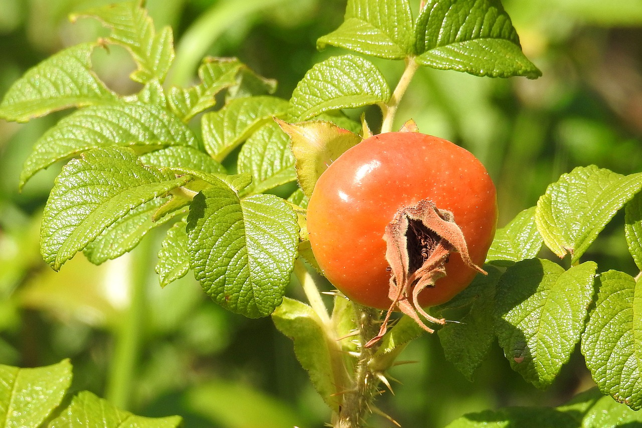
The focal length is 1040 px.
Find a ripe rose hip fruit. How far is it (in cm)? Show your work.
Position in the image: (378, 201)
Endpoints: (311, 244), (492, 183)
Span in pixels = sqrt((492 - 311)^2 + (244 - 183)^2) = 191 px
Actual span: about 2.4 cm
Distance from the camera = focal length * actual span / span in pixels = 1040 * 2.4 / 191 = 13.1 cm
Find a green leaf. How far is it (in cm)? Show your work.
Position in the image: (107, 133)
Endpoints: (34, 147), (179, 120)
Span in pixels = sqrt((179 - 34)^2 + (147 - 120)^2) = 147 px
Actual span: about 2.3 cm
Distance from the camera = focal length * actual span / span in pixels = 1040 * 2.3 / 147 = 16.3 cm
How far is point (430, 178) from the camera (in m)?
0.132
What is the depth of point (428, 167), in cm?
13.2
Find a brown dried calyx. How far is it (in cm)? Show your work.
Position in the image: (419, 257)
Endpoints: (370, 345), (435, 205)
Span in pixels = sqrt((435 - 370)^2 + (345 - 205)^2) = 154 px
Actual span: about 1.9 cm
Distance from the camera = focal length * actual span / span in pixels = 1040 * 1.9 / 154 = 12.8 cm
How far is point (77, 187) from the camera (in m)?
0.138
